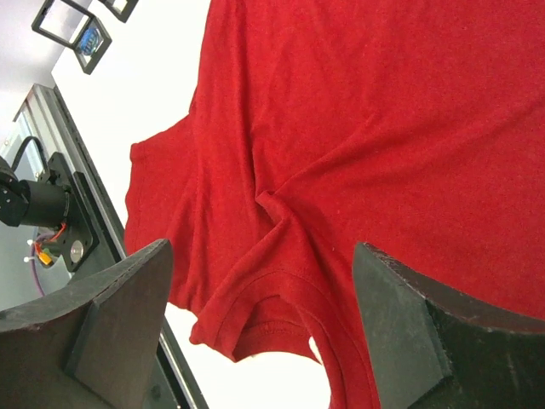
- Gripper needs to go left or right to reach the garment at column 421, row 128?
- right
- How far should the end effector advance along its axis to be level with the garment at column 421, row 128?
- 0.144 meters
